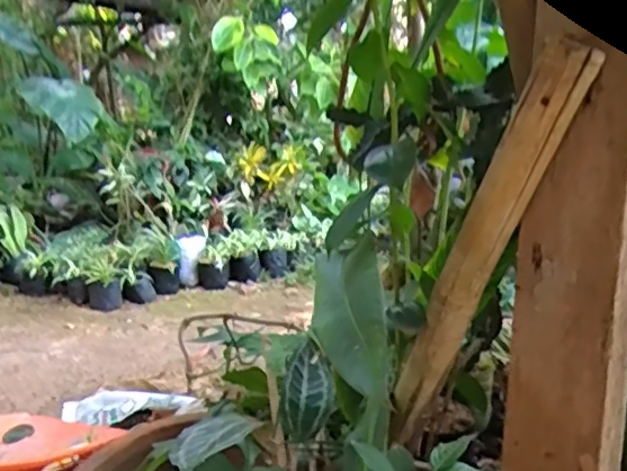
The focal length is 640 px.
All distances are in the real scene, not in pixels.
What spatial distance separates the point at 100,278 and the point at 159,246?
237 millimetres

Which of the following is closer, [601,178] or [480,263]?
[601,178]

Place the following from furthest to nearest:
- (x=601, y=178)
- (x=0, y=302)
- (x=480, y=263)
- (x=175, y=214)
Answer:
(x=175, y=214) > (x=0, y=302) > (x=480, y=263) > (x=601, y=178)

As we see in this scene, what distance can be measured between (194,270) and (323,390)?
171.2 cm

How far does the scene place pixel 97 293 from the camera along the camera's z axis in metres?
2.35

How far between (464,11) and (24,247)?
2113mm

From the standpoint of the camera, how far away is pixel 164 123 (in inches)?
112.46

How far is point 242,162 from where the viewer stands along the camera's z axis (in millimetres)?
2835

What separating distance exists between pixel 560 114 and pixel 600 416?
1.014 ft

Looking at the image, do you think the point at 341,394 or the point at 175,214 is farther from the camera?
the point at 175,214

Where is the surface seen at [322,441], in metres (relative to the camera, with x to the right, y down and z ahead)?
(0.012, 0.282, 0.874)

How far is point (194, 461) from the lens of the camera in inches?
25.59

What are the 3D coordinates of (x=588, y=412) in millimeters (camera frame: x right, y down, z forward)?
(284, 183, 654)

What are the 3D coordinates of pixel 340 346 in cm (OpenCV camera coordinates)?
(2.5, 10.3, 59.3)

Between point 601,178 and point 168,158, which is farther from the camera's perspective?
point 168,158

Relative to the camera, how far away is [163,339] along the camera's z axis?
6.704 ft

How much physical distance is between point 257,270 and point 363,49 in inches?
78.41

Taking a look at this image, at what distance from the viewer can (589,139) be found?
2.083 ft

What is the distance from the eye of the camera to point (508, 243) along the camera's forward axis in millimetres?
701

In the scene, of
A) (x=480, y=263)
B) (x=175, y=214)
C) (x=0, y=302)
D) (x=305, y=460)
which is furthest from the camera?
(x=175, y=214)

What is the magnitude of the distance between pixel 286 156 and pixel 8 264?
1.24m

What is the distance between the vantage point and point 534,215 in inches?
27.13

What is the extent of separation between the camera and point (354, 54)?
2.472 ft
